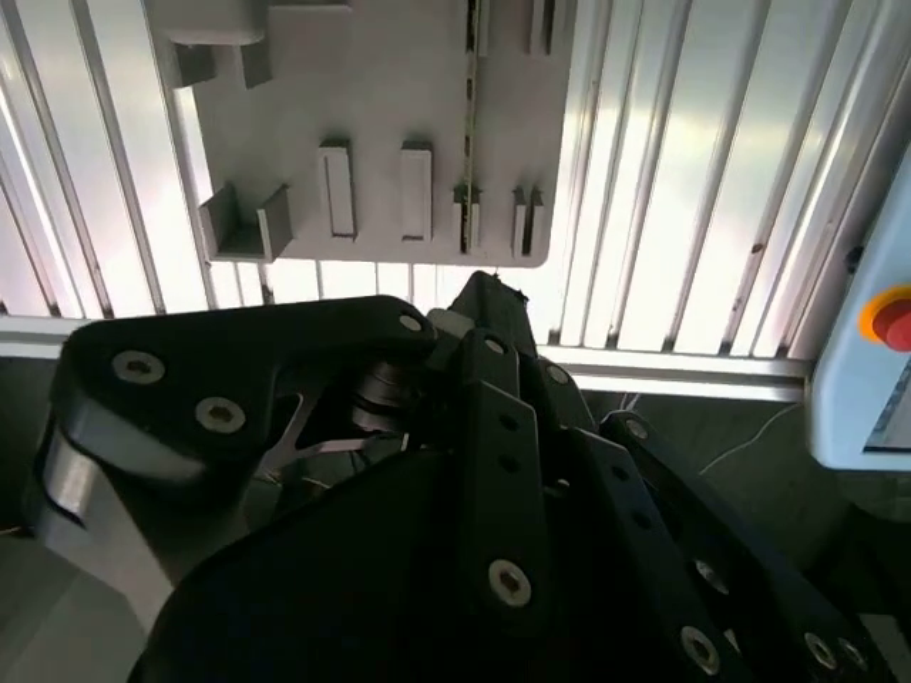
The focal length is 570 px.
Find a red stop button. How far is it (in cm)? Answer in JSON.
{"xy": [893, 319], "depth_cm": 30.9}
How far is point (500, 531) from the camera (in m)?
0.070
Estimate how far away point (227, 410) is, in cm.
7.4
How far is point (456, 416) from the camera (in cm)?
9.7
